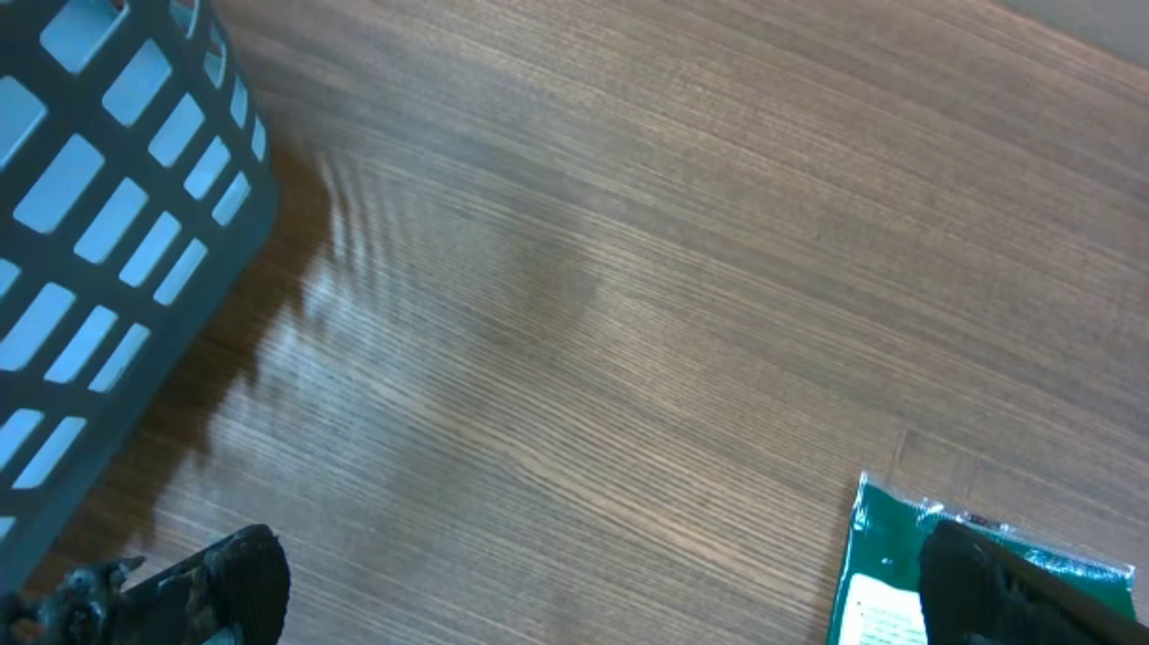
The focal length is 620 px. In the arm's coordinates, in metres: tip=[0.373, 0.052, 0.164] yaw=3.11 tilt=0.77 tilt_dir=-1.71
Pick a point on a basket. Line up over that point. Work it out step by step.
Basket: pixel (95, 246)
Where the gripper would land: (563, 543)
Offset right in the image ~ -0.146 m
Offset up in the image ~ 0.084 m
Image right, in the arm's axes = (cos(yaw), sin(yaw)) = (cos(3.11), sin(3.11)) = (-1.000, 0.032)
Image up, in the arm's axes = (-sin(yaw), cos(yaw)) = (-0.032, -1.000)
Move = offset right * image right + offset up * image up = -0.146 * (-1.000, 0.032) + 0.084 * (-0.032, -1.000) = (0.143, -0.089) m
Goal = tip + move = (0.373, 0.052) + (0.143, -0.089) = (0.516, -0.037) m
Length of the move = sqrt(0.143**2 + (-0.089)**2) = 0.168 m
Lined up before the move (within 0.02 m)? 0.168 >= 0.02, so no
